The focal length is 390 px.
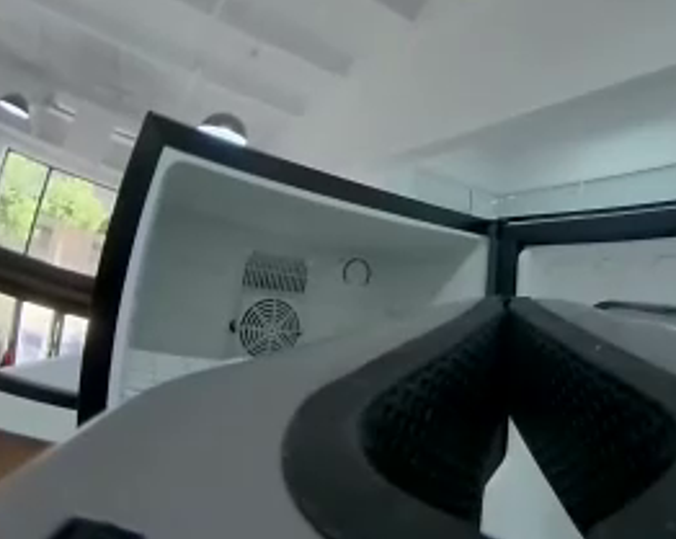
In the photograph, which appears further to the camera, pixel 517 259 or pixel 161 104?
pixel 161 104

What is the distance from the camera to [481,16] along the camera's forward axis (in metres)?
3.094

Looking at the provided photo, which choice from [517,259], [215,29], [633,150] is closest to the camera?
[517,259]

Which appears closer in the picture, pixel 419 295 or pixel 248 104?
pixel 419 295

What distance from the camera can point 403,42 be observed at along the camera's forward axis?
13.653ft

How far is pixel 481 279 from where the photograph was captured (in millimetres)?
587

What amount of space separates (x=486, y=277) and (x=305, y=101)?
247.32 inches

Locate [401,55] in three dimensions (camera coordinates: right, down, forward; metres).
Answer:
(0.617, -2.509, 4.199)

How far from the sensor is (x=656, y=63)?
1.695 metres

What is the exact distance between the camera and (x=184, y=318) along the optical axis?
628 mm

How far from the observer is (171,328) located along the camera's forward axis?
2.051 feet

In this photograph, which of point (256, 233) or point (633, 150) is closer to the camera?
point (256, 233)

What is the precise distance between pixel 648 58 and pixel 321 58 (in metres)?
4.331

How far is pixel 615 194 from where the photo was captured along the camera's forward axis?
3.711 meters

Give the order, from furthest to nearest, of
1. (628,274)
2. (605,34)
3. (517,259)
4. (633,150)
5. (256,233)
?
1. (633,150)
2. (605,34)
3. (256,233)
4. (517,259)
5. (628,274)

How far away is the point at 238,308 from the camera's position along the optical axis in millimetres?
658

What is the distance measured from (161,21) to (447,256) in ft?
19.429

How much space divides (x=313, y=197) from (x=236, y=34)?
214.01 inches

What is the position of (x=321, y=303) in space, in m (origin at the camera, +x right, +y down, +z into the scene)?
(-0.028, 0.055, 0.709)

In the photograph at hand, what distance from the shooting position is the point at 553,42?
2.420 metres

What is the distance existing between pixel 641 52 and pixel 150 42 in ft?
20.791

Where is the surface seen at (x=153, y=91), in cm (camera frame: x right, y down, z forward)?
(-330.2, -268.6, 644.3)

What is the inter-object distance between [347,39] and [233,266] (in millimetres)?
4949
